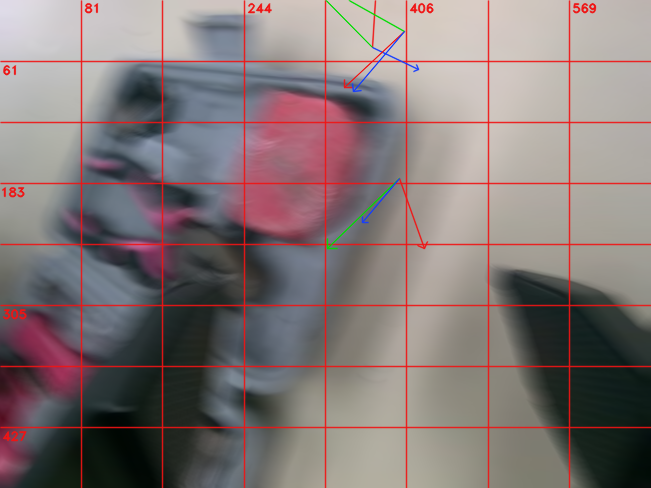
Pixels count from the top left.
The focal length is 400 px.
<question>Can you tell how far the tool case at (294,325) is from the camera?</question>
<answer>approximately 5.5in</answer>
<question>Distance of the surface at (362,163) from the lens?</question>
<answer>approximately 5.5in</answer>
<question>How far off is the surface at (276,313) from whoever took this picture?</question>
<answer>approximately 6.2in</answer>
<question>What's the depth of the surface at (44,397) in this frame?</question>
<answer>approximately 8.4in</answer>
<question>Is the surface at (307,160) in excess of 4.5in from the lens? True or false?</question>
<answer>true</answer>
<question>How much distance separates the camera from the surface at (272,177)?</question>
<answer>approximately 6.1in</answer>
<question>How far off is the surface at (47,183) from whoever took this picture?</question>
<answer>approximately 12.4in</answer>
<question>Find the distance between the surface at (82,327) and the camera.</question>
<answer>approximately 8.6in</answer>
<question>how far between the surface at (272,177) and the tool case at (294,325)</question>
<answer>approximately 2.3in</answer>
